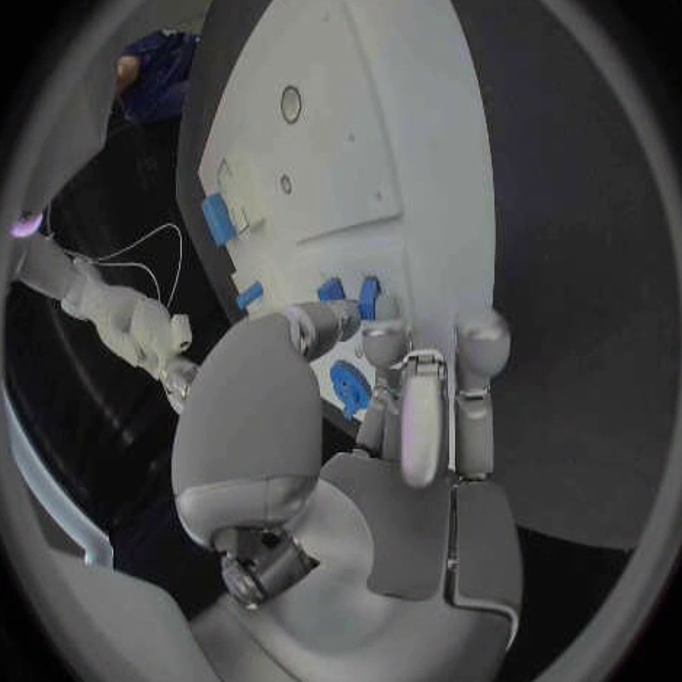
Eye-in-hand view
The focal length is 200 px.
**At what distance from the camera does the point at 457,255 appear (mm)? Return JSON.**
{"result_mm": 97}

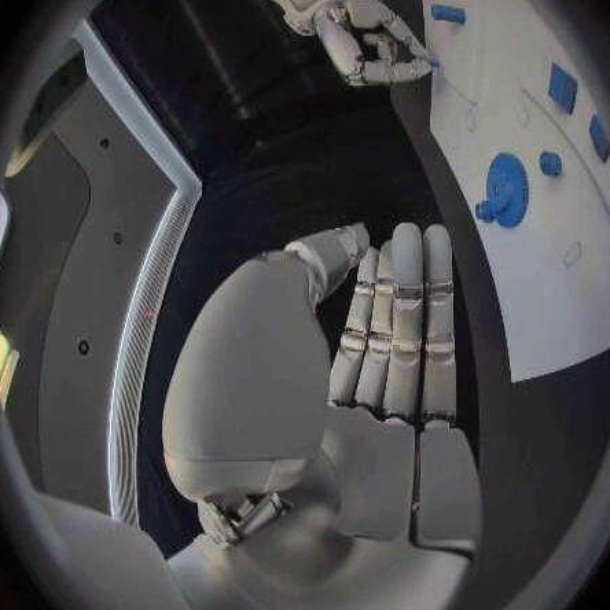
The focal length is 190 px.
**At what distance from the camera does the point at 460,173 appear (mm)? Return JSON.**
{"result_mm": 197}

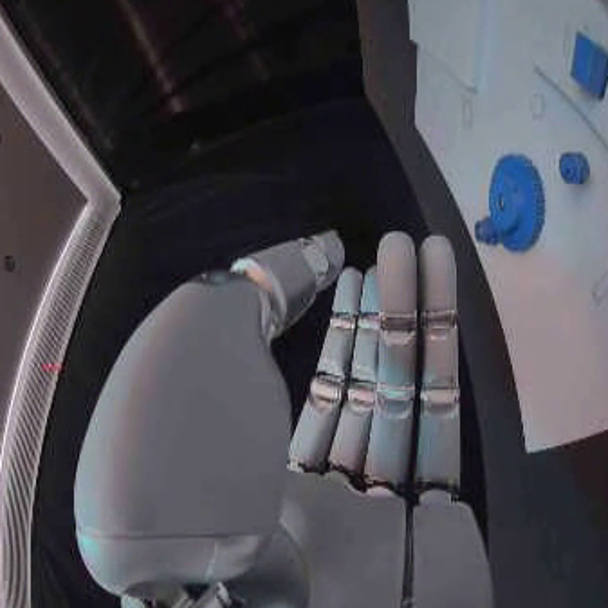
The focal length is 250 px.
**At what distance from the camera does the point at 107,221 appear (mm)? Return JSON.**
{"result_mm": 1185}

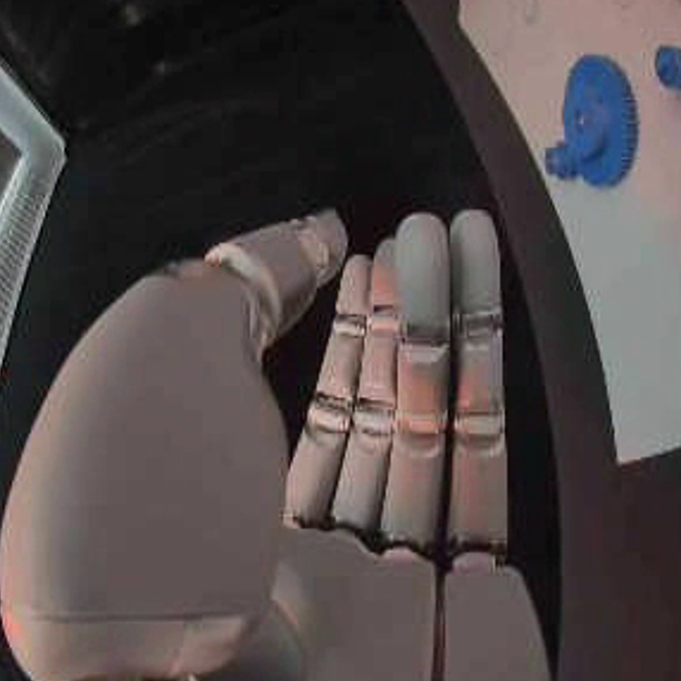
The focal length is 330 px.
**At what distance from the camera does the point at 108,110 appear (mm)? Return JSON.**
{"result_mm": 1036}

